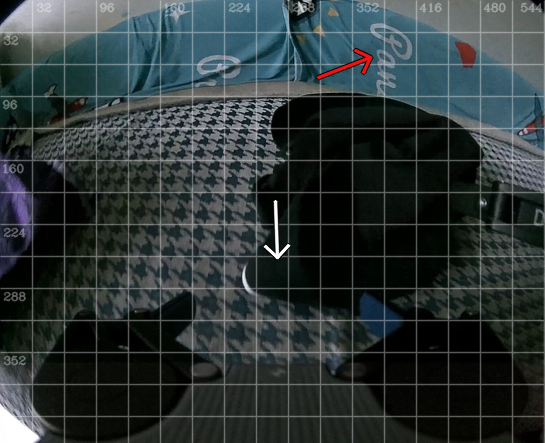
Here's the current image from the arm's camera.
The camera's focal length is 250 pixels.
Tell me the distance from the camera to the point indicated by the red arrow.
31.7 cm

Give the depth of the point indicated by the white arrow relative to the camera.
16.6 cm

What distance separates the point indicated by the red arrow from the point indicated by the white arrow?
36.7 cm

